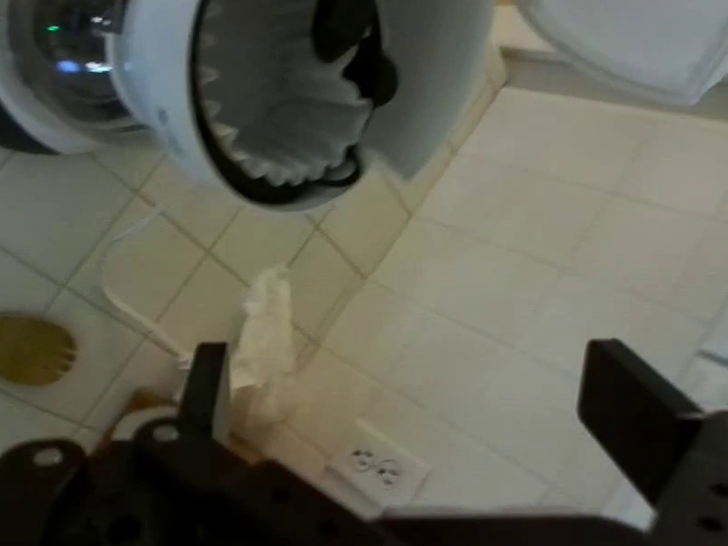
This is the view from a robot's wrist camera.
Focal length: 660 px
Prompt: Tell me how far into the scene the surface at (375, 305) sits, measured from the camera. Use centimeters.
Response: approx. 89.9 cm

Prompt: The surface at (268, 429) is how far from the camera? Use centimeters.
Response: approx. 84.0 cm

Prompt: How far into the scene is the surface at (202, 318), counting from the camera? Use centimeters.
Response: approx. 71.4 cm

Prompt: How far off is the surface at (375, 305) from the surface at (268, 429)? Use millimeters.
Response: approx. 216 mm

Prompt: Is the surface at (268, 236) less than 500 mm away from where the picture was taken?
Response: no

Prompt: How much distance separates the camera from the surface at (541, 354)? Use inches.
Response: approx. 30.9 in

